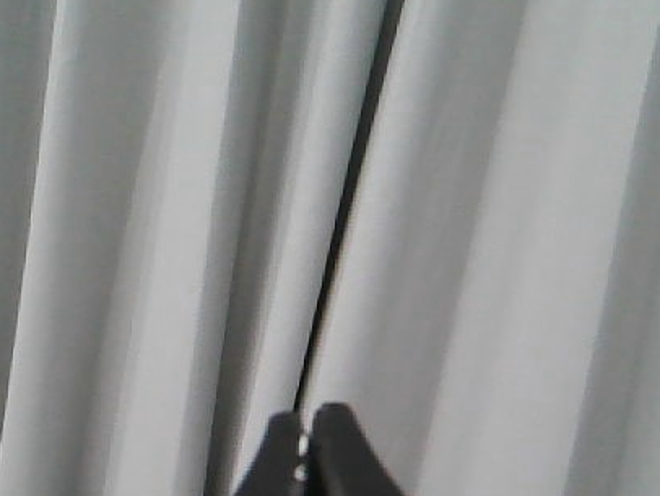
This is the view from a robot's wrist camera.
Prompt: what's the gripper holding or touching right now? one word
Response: Nothing

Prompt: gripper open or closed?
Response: It looks closed, with the dark tips close together.

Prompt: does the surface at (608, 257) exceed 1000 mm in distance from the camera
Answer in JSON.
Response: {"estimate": false}

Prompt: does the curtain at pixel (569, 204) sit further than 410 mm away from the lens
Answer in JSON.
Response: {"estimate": true}

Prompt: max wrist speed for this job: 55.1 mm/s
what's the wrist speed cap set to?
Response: 55.1 mm/s

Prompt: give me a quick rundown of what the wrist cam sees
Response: Pale grey fabric hangs in vertical folds across nearly the whole view, with a narrow dark gap running down near the middle. A blurry dark shape, probably the gripper tips, pokes in at the bottom edge.

